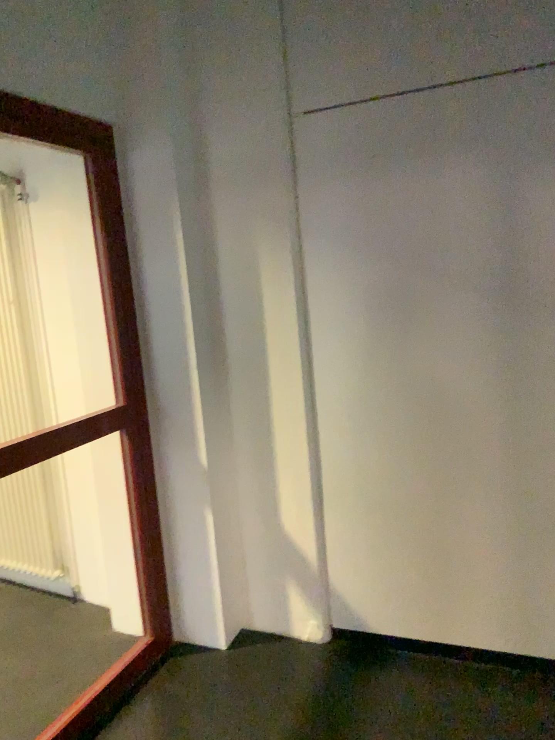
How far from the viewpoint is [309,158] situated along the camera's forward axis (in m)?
2.33

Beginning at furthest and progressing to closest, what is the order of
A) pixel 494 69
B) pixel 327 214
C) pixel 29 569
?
pixel 29 569, pixel 327 214, pixel 494 69

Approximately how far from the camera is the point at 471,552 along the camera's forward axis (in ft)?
7.60

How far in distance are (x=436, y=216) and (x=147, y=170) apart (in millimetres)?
1110

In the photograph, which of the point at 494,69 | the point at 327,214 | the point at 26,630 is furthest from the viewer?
the point at 26,630

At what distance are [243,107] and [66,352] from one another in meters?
1.37

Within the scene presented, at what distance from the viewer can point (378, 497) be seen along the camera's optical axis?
7.97ft

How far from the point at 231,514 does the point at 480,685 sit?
1.15m

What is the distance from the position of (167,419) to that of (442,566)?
48.7 inches

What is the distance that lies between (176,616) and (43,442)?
110 cm

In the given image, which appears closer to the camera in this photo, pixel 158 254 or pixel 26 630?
pixel 158 254

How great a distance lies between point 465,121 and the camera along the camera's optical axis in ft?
6.88

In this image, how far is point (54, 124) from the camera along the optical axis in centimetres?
210

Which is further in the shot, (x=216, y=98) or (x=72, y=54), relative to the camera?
(x=216, y=98)

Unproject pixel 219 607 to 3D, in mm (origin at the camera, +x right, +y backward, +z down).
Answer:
(-242, -2623, 1047)

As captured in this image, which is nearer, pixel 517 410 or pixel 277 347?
pixel 517 410

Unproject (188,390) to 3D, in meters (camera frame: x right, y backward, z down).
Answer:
(-0.36, -2.52, 0.12)

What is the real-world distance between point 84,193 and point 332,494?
1588 mm

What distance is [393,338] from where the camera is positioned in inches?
91.2

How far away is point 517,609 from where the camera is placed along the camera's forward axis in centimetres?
227

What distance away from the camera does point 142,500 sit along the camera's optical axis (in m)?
2.58

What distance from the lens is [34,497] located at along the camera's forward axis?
10.3 feet

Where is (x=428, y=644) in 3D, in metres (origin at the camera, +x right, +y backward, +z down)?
(0.60, -2.45, 1.13)
